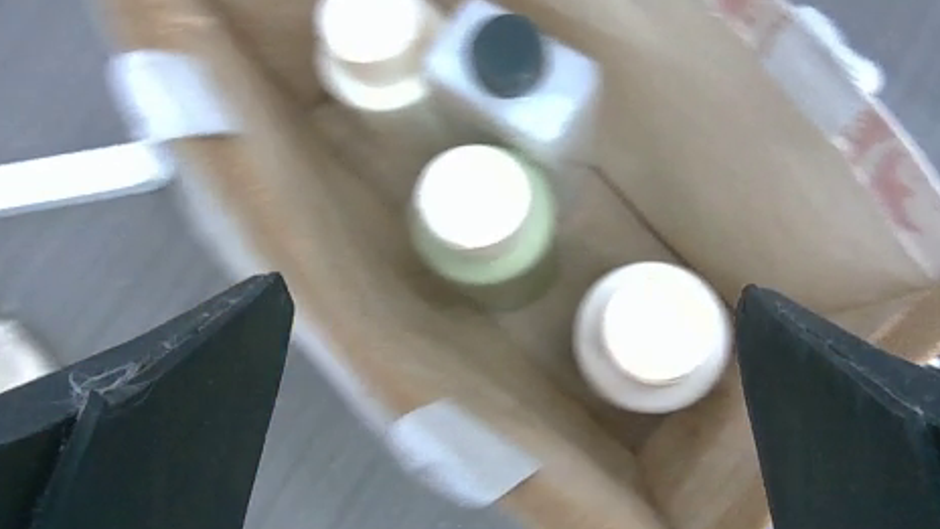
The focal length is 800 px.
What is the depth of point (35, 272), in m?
0.516
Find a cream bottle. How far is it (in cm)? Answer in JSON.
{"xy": [651, 333], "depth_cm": 33.6}
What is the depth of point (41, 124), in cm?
54.1
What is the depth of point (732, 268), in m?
0.411
